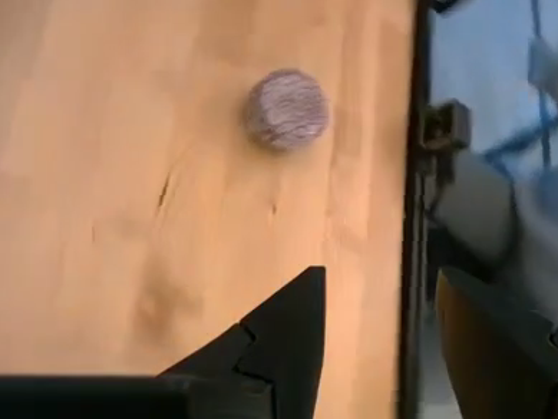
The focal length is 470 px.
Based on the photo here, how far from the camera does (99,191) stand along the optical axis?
1.067 feet

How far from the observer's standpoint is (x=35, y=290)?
0.296 meters

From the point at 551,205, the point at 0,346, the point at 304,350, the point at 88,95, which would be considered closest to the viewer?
the point at 304,350

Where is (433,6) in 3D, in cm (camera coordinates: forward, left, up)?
(56.2, -19.6, 25.7)

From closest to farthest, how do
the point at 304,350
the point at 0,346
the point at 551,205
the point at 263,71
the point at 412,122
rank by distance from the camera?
the point at 304,350 → the point at 0,346 → the point at 263,71 → the point at 412,122 → the point at 551,205

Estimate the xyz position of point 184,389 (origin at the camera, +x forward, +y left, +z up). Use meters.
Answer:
(0.036, 0.007, -0.013)

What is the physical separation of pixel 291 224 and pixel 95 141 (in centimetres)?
16.0

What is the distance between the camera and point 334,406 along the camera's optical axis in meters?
0.379

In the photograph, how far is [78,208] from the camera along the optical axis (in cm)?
31.7

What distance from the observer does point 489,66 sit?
219.9 centimetres

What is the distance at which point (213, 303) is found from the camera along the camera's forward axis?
0.348 metres

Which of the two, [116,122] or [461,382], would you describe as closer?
[461,382]

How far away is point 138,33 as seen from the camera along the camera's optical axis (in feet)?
1.183

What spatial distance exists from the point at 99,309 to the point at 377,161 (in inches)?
11.17

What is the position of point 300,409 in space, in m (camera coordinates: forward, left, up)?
(0.076, -0.004, -0.033)

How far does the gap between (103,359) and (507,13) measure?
9.067 feet

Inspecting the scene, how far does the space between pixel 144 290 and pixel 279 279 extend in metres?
0.105

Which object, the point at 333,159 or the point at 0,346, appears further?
the point at 333,159

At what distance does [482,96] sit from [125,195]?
7.023ft

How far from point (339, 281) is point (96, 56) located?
0.845 ft

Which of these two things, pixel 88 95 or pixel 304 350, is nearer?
pixel 304 350

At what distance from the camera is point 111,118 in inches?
13.34

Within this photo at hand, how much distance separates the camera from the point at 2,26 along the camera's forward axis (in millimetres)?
317
